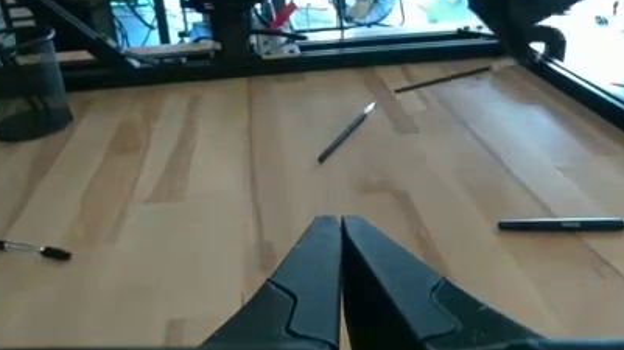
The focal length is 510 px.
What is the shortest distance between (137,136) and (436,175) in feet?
0.981

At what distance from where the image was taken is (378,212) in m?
0.387

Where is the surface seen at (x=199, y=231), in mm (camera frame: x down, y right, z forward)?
(41, -83, 375)

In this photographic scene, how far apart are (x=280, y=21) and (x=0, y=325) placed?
53.8 centimetres

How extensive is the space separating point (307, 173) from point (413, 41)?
369mm

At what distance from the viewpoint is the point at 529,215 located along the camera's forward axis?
14.82 inches

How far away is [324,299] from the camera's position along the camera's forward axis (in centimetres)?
7.0

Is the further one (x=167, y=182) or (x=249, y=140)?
(x=249, y=140)

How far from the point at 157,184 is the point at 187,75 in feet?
0.845

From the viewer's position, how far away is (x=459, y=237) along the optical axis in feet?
1.173

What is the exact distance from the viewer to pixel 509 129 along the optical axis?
1.636ft

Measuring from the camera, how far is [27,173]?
1.494 feet

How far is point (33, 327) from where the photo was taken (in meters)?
0.296

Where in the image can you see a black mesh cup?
(22,89)

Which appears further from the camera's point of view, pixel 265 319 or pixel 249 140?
pixel 249 140

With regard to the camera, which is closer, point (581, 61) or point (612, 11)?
point (581, 61)

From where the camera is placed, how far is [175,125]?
537 millimetres

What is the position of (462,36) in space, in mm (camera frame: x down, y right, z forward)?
(-197, 214, 719)
